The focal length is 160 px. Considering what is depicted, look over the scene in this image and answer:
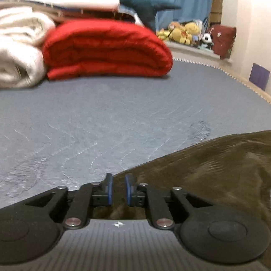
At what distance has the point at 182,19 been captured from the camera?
53.71 inches

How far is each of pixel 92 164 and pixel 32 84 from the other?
507 millimetres

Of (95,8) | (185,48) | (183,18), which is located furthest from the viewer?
(183,18)

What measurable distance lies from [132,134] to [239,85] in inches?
41.31

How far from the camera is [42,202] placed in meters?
0.071

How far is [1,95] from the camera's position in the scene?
0.471 metres

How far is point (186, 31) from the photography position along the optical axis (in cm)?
120.1

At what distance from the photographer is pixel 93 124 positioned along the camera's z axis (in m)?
0.375

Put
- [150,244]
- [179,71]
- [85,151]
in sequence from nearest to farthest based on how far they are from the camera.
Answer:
[150,244]
[85,151]
[179,71]

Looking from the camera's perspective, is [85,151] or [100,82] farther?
[100,82]

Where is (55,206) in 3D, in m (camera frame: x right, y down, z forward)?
(-0.041, 0.037, 0.067)

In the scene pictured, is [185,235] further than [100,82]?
No

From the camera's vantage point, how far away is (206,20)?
1.442 meters

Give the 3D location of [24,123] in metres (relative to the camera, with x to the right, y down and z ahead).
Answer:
(-0.303, -0.035, 0.343)

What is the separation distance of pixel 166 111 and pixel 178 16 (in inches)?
69.99

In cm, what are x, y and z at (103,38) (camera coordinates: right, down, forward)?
(-11.7, -38.3, 51.4)

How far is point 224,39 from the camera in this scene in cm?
111.9

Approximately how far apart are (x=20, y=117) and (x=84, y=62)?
1.200 feet

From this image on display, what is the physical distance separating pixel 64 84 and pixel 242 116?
749 millimetres

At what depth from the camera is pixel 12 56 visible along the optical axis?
0.417m

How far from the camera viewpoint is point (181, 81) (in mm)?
726

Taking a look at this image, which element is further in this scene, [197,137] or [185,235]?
[197,137]

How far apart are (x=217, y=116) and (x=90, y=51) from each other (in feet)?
1.796
